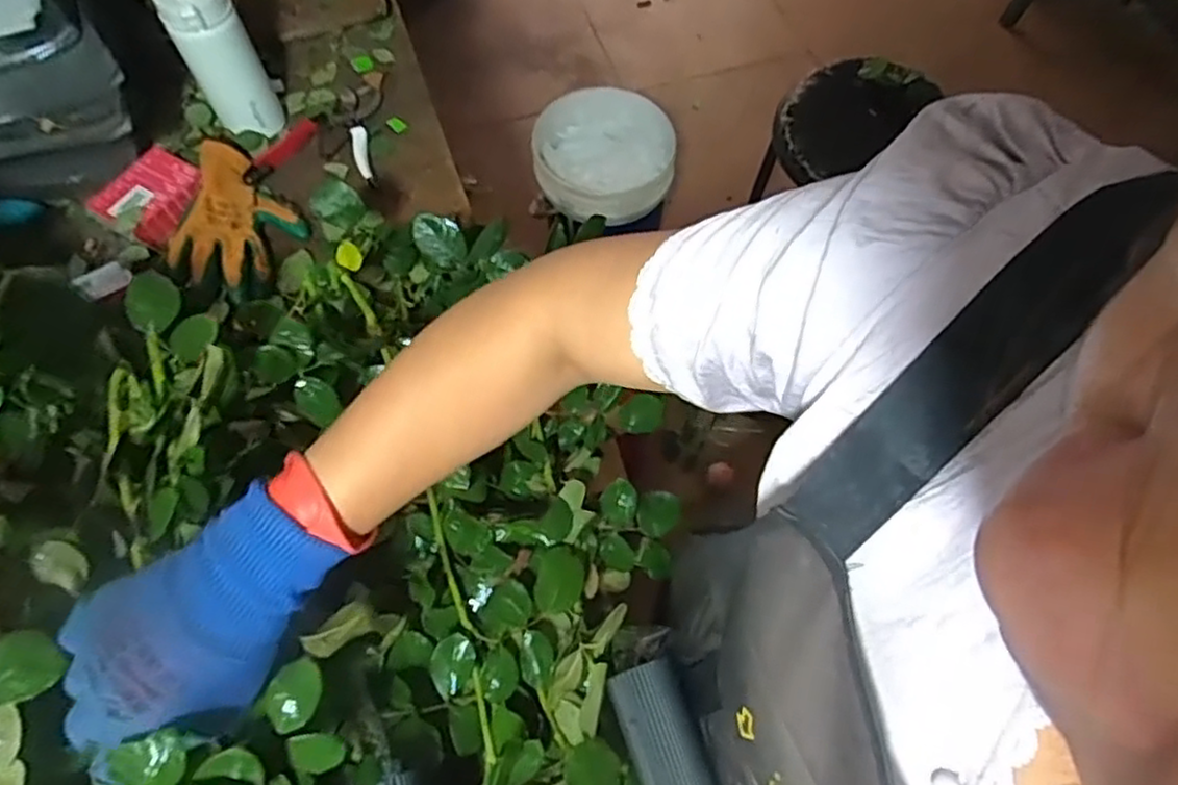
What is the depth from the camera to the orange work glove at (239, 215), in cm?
82.3
